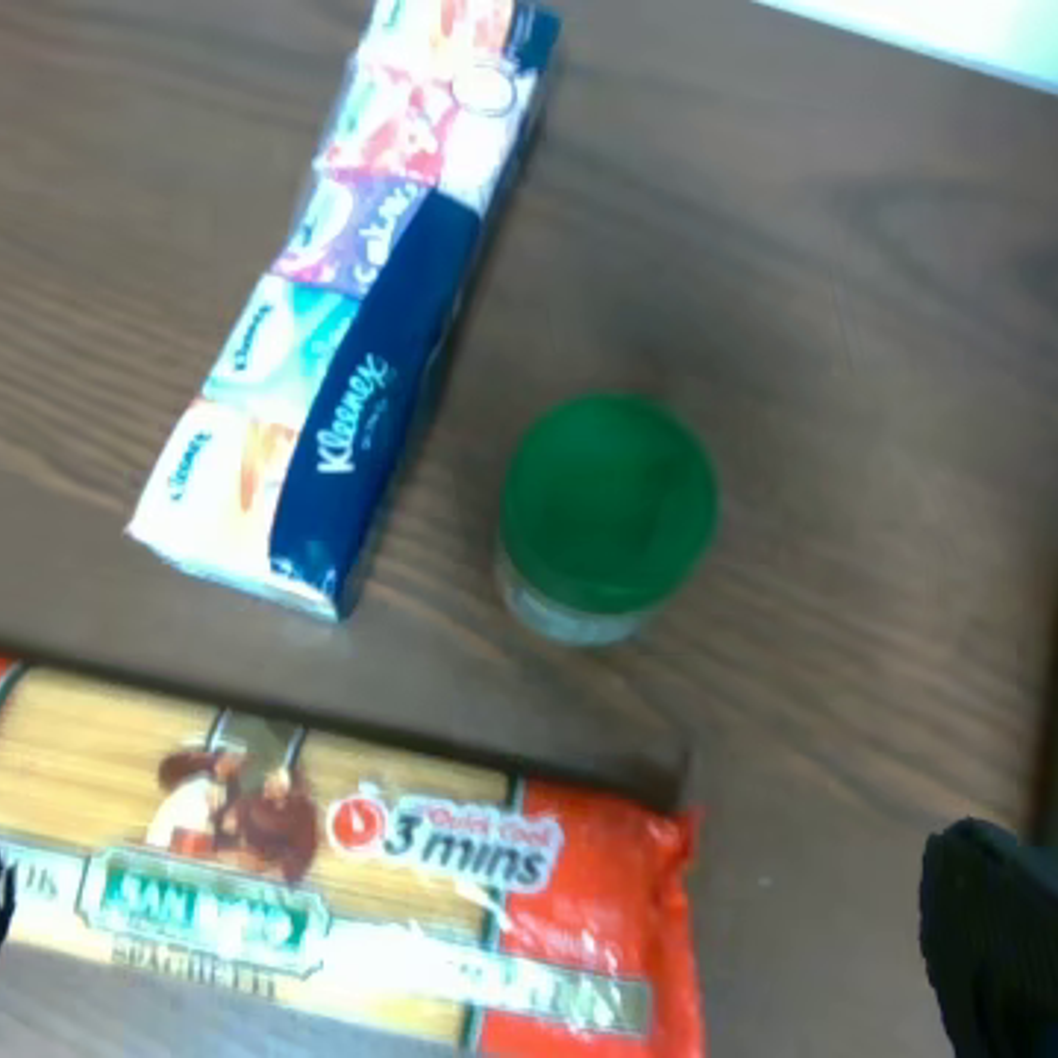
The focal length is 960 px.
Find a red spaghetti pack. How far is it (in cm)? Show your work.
Location: (424, 894)
Edge pixels: (211, 986), (269, 716)
Apparent size = √((269 − 211)² + (986 − 716)²) = 276 px
Physical size ≈ 8.7 cm
Depth = focal length × physical size ÷ apparent size = 960 × 8.7 ÷ 276 = 30.3 cm
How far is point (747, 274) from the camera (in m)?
0.411
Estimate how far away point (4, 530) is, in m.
0.372
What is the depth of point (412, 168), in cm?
35.5
